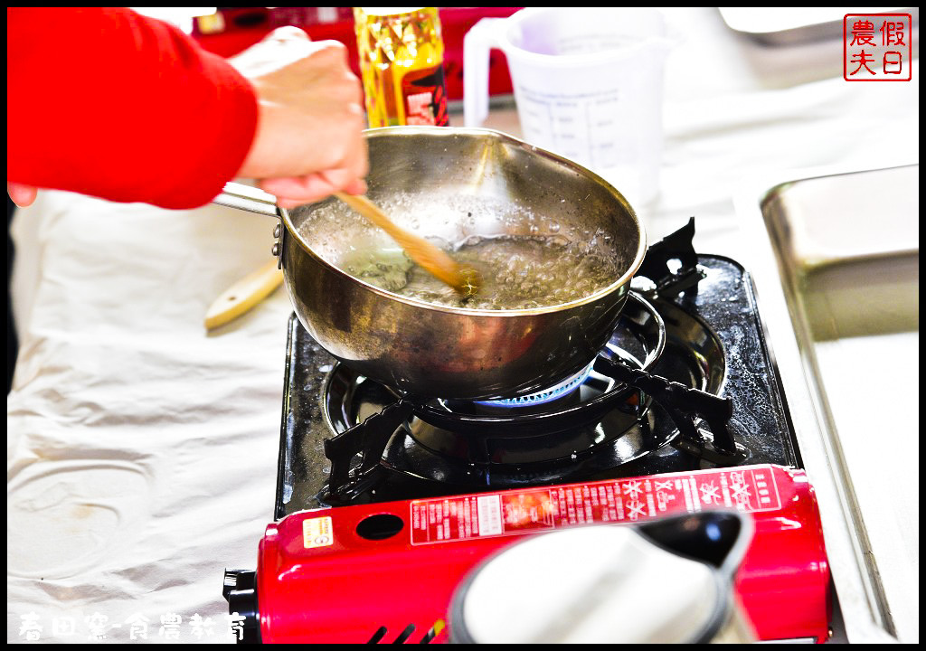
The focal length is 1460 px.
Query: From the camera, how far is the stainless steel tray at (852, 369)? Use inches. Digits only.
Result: 37.0
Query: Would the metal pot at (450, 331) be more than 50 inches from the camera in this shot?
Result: No.
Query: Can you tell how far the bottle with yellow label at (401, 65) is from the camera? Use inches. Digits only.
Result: 41.6
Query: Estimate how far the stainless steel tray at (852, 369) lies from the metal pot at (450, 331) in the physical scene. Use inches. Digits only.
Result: 12.7
